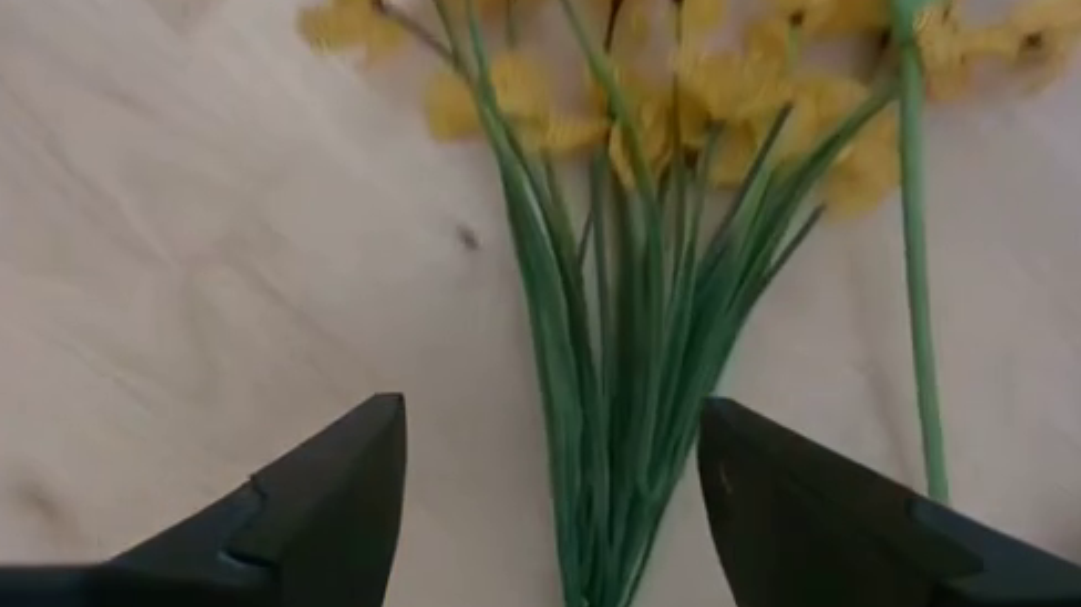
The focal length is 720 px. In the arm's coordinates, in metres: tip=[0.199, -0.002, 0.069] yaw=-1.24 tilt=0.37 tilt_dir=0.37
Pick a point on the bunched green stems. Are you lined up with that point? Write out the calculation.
Bunched green stems: pixel (632, 428)
Going straight down, the gripper lands at: (536, 374)
Offset right in the picture ≈ 0.023 m
Offset up in the picture ≈ -0.012 m
Picture right, in the arm's axes = (cos(yaw), sin(yaw)) = (cos(-1.24), sin(-1.24)) = (0.325, -0.946)
Picture up, in the arm's axes = (-sin(yaw), cos(yaw)) = (0.946, 0.325)
Move = offset right * picture right + offset up * picture up = 0.023 * (0.325, -0.946) + (-0.012) * (0.946, 0.325) = (-0.004, -0.026) m
Goal = tip + move = (0.199, -0.002) + (-0.004, -0.026) = (0.195, -0.028) m
Distance to move = sqrt((-0.004)^2 + (-0.026)^2) = 0.026 m
Lined up (within 0.02 m)? 0.026 >= 0.02, so no
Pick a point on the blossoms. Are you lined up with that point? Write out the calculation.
Blossoms: pixel (714, 87)
Going straight down, the gripper lands at: (536, 374)
Offset right in the picture ≈ 0.040 m
Offset up in the picture ≈ 0.067 m
Picture right, in the arm's axes = (cos(yaw), sin(yaw)) = (cos(-1.24), sin(-1.24)) = (0.325, -0.946)
Picture up, in the arm's axes = (-sin(yaw), cos(yaw)) = (0.946, 0.325)
Move = offset right * picture right + offset up * picture up = 0.040 * (0.325, -0.946) + 0.067 * (0.946, 0.325) = (0.076, -0.016) m
Goal = tip + move = (0.199, -0.002) + (0.076, -0.016) = (0.275, -0.018) m
Distance to move = sqrt(0.076^2 + (-0.016)^2) = 0.078 m
Lined up (within 0.02 m)? 0.078 >= 0.02, so no
